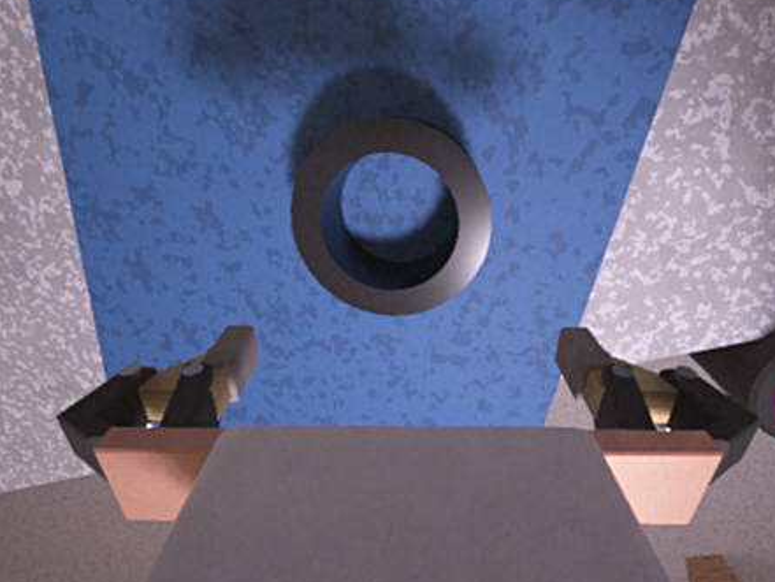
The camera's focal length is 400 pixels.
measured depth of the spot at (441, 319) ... 11.4 in.
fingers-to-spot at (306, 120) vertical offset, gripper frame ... 1.9 in up.
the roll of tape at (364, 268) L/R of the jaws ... Left.
